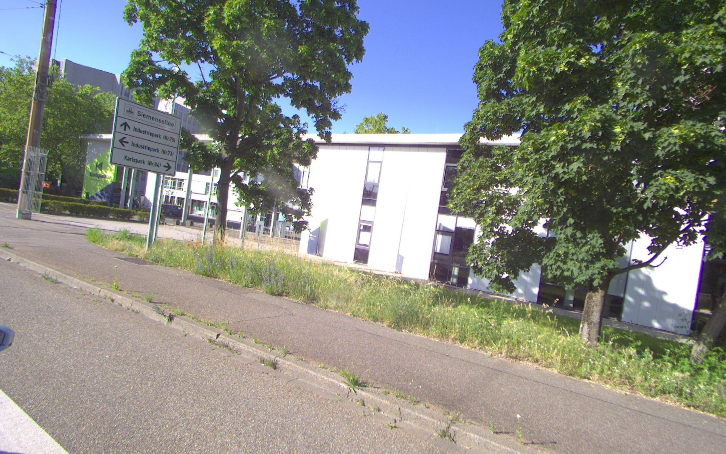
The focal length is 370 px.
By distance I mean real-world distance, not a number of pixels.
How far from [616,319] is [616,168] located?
526 inches

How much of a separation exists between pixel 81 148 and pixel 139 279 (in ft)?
178

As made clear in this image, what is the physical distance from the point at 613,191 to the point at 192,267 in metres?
9.57

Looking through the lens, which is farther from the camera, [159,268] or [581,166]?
[159,268]

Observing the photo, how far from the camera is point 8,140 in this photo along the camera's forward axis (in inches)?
1613

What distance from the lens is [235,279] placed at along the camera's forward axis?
28.0ft

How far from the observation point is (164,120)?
1129 cm

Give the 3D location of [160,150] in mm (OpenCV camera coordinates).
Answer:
(-6179, -2523, 11317)

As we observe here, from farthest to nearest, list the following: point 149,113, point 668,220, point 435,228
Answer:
point 435,228 → point 149,113 → point 668,220

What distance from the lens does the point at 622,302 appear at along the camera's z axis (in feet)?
58.5

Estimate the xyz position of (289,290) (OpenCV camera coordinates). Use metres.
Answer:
(-1.61, 1.10, 7.94)

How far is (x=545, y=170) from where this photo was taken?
203 inches

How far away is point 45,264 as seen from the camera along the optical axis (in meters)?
7.70

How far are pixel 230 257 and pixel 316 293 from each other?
137 inches

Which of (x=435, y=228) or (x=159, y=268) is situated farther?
(x=435, y=228)

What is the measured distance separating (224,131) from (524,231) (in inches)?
430

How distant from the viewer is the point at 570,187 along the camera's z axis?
5.64 m

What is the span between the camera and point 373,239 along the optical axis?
24.3 metres

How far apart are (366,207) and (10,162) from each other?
159 ft

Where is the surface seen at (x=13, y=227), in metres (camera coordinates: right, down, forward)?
(-13.99, -0.38, 14.86)

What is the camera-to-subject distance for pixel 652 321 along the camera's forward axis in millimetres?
16593

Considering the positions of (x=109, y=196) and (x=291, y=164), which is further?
(x=109, y=196)

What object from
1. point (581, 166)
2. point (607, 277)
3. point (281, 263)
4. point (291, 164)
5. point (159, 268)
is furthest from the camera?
point (291, 164)
